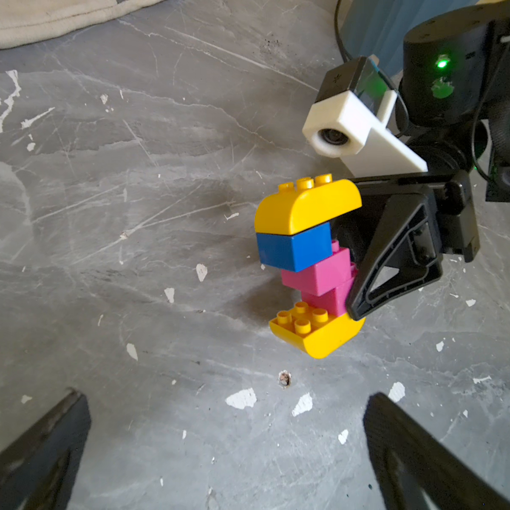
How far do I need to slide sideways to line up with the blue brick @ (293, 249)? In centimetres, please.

4.0 right

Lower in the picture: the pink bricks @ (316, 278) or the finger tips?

the finger tips

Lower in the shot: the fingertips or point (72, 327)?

the fingertips

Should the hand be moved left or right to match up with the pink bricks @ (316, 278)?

right

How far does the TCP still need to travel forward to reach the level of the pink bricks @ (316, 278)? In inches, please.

3.2

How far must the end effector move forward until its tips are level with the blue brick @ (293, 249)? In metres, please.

0.080

